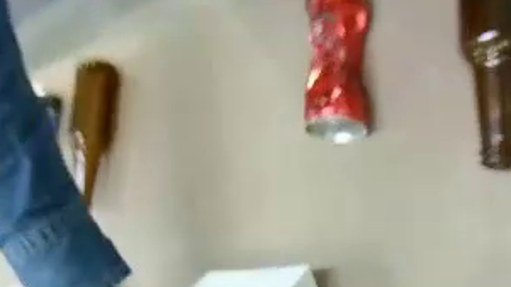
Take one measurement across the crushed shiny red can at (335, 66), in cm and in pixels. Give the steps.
Real size ~ 4.3 cm
Opposite edges: (311, 66), (362, 66)
Size in the image = 362 - 311 = 51 px
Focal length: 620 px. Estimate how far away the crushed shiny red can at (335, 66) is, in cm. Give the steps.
Depth = focal length * real size / size in the image = 620 * 4.3 / 51 = 52.3 cm
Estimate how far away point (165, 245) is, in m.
0.675
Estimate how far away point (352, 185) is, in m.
0.519
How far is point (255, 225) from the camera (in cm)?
58.8
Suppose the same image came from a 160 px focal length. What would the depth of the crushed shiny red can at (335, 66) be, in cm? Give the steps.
Depth = focal length * real size / size in the image = 160 * 4.3 / 51 = 13.5 cm
